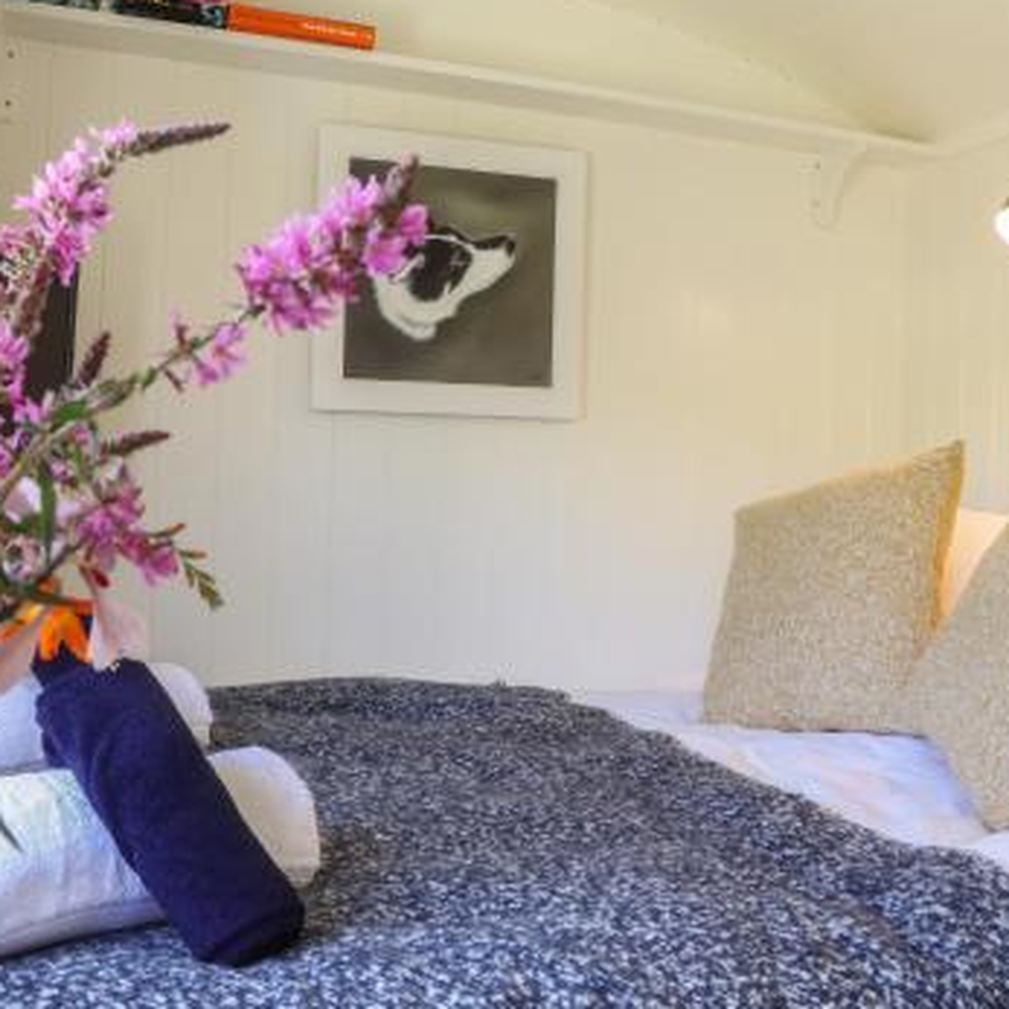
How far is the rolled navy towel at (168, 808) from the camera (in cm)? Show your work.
Endpoints: (60, 655), (259, 961)
Real size ≈ 26.0 cm
Size in the image = √((259 - 60)² + (961 - 655)²) = 365 px
Focal length ≈ 1280 px
Distance from the camera = focal length · real size / size in the image = 1280 · 26.0 / 365 = 91.2 cm
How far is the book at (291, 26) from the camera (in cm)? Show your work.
Endpoints: (225, 14), (376, 40)
Real size ≈ 30.3 cm
Size in the image = √((376 - 225)² + (40 - 14)²) = 153 px
Distance from the camera = focal length · real size / size in the image = 1280 · 30.3 / 153 = 253.5 cm
